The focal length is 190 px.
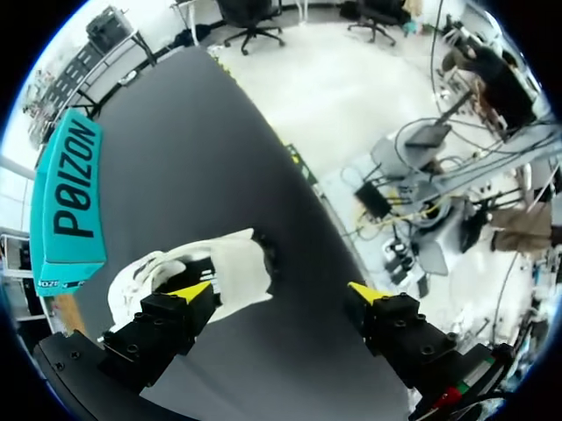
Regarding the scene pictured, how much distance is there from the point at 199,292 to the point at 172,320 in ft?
0.098

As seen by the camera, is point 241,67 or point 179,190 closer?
point 179,190

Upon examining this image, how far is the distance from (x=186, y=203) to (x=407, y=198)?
1.016 metres

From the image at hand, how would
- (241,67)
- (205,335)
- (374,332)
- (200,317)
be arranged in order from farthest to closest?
(241,67)
(205,335)
(200,317)
(374,332)

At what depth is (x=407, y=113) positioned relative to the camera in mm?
1106

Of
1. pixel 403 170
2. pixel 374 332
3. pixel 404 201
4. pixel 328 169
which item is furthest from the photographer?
pixel 328 169

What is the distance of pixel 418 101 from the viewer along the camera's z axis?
113.6 cm

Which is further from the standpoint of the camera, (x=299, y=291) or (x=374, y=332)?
(x=299, y=291)

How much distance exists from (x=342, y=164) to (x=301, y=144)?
0.903ft

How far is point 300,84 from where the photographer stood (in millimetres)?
1154

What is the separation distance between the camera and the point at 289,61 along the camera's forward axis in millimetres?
1212

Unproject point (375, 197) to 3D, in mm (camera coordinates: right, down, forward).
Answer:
(478, -94, 872)

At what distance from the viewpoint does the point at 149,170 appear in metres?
0.259

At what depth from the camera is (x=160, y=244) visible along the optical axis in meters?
0.238

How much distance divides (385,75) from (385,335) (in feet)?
6.604

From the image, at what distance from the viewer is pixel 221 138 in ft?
0.860

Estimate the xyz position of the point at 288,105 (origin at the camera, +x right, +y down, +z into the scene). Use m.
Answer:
(0.039, -0.760, 1.116)

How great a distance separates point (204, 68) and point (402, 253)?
3.547 ft

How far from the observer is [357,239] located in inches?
34.27

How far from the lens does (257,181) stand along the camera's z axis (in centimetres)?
24.8

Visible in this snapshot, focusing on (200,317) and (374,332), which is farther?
(200,317)

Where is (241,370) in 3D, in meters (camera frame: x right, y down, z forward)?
(-0.063, 0.236, 0.204)

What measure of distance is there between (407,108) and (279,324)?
1760 millimetres
